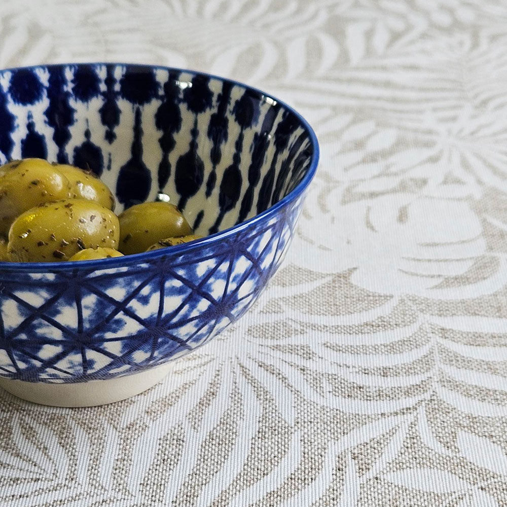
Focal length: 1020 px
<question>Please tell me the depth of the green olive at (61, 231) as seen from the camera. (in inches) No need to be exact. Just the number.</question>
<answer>10</answer>
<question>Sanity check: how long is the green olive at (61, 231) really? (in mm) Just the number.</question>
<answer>27</answer>
